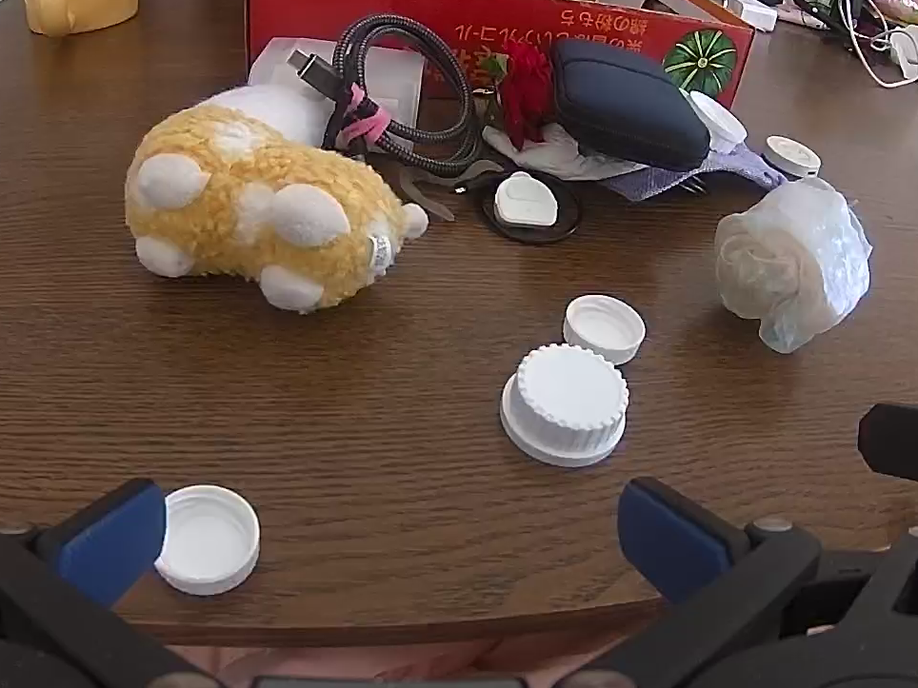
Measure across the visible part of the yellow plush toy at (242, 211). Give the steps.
Physical size ≈ 9.5 cm
Edge pixels: (132, 163), (384, 273)
Size in pixels = √((384 - 132)² + (273 - 163)²) = 275 px
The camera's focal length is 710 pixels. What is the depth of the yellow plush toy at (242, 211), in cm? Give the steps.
Depth = focal length × physical size / size in pixels = 710 × 9.5 / 275 = 24.5 cm
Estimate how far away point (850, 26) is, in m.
0.709
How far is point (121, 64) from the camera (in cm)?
43.7
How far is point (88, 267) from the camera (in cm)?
26.5
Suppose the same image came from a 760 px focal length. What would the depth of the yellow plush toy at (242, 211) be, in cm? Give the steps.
Depth = focal length × physical size / size in pixels = 760 × 9.5 / 275 = 26.3 cm
